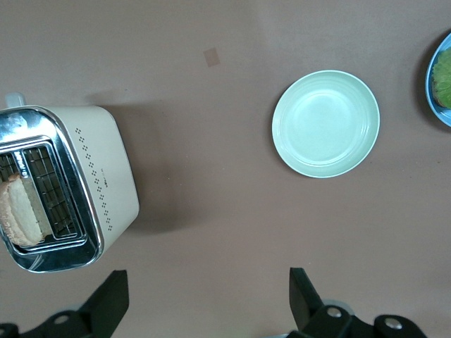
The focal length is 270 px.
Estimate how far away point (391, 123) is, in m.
0.523
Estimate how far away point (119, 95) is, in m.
0.530
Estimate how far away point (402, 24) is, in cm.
48.2
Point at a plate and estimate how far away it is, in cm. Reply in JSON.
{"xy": [326, 120], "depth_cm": 52.0}
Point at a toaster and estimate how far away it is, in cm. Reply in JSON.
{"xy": [66, 151], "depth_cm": 37.4}
